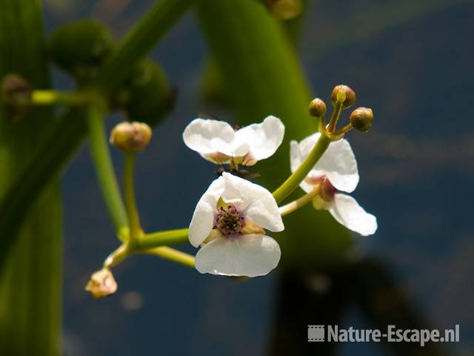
The actual length of the white petal located at [239, 256] is close to 17mm.
The breadth of the cluster of buds located at [339, 104] is about 13mm.
To grasp the white flower located at [235, 228], the gripper must open about 20mm.
The camera is separated from the white flower located at [235, 228] by 221mm.
